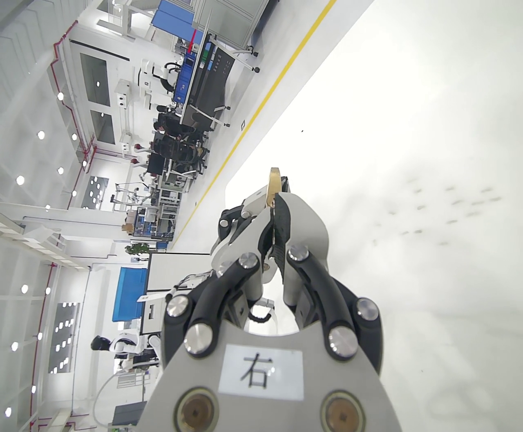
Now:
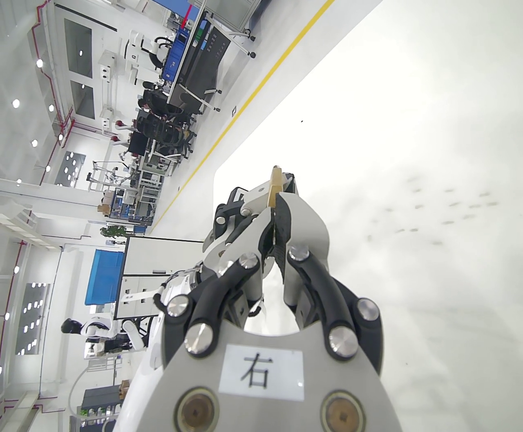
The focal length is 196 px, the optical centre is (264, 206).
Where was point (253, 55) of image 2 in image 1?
[257, 70]
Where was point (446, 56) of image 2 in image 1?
[434, 52]
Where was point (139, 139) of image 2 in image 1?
[157, 160]
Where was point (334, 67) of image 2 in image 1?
[327, 75]
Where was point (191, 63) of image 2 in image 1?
[199, 84]
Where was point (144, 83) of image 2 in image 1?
[158, 107]
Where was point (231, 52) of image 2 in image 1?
[237, 69]
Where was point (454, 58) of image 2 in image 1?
[443, 53]
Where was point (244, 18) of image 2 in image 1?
[246, 36]
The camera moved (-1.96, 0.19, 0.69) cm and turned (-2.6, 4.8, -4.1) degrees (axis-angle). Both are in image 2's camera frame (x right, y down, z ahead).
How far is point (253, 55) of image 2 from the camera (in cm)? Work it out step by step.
Match in image 1: (257, 70)
Lens distortion: small
Without the rotation = (257, 70) rotated by (2.6, -4.8, 4.1) degrees = (250, 55)
Shift in x = 250 - 253 = -3 px, too small to triangulate
Estimated depth ≈ 227.2 cm
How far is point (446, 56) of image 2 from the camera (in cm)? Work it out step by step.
Match in image 1: (434, 52)
Lens distortion: too large to triangulate
Estimated depth ≈ 19.2 cm
